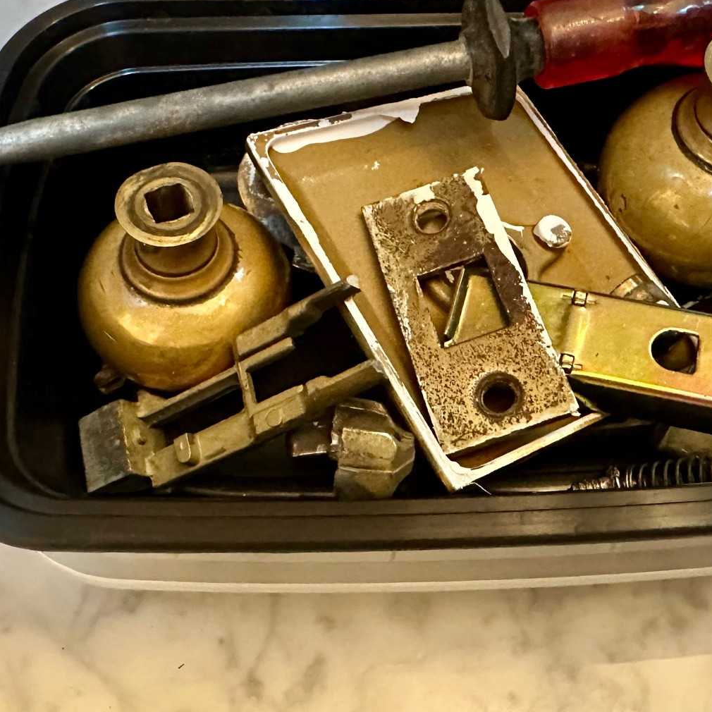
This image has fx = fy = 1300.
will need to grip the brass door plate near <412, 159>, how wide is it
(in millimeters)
64 mm
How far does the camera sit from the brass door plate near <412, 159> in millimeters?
292 mm
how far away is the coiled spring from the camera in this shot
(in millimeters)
271 mm
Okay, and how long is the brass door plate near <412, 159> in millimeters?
94 mm
